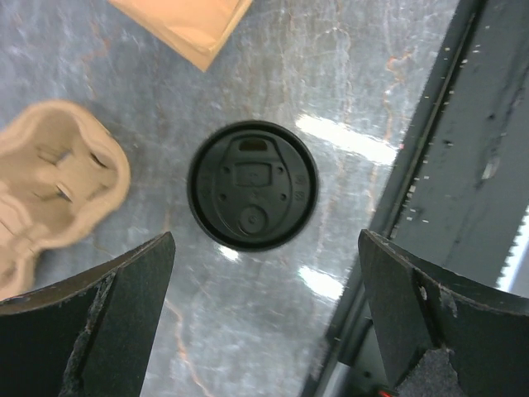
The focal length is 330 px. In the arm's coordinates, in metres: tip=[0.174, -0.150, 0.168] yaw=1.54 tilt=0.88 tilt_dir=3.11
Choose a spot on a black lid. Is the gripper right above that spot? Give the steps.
Black lid: pixel (252, 186)
Going straight down, the gripper lands at: (266, 228)
Offset right in the image ≈ -0.009 m
Offset up in the image ≈ 0.028 m
Image right, in the arm's axes = (cos(yaw), sin(yaw)) = (cos(1.54), sin(1.54)) = (0.031, 1.000)
Image up, in the arm's axes = (-sin(yaw), cos(yaw)) = (-1.000, 0.031)
Move = offset right × image right + offset up × image up = -0.009 × (0.031, 1.000) + 0.028 × (-1.000, 0.031) = (-0.028, -0.008) m
Target = tip + move = (0.174, -0.150) + (-0.028, -0.008) = (0.146, -0.158) m
Distance to move = √((-0.028)² + (-0.008)²) = 0.029 m
Lined up (within 0.02 m)? 0.029 ≥ 0.02, so no
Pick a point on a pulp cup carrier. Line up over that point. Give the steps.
Pulp cup carrier: pixel (50, 174)
Going straight down, the gripper lands at: (266, 228)
Offset right in the image ≈ -0.197 m
Offset up in the image ≈ 0.043 m
Image right, in the arm's axes = (cos(yaw), sin(yaw)) = (cos(1.54), sin(1.54)) = (0.031, 1.000)
Image up, in the arm's axes = (-sin(yaw), cos(yaw)) = (-1.000, 0.031)
Move = offset right × image right + offset up × image up = -0.197 × (0.031, 1.000) + 0.043 × (-1.000, 0.031) = (-0.049, -0.196) m
Target = tip + move = (0.174, -0.150) + (-0.049, -0.196) = (0.125, -0.346) m
Distance to move = √((-0.049)² + (-0.196)²) = 0.202 m
Lined up before the move (within 0.02 m)? 0.202 ≥ 0.02, so no
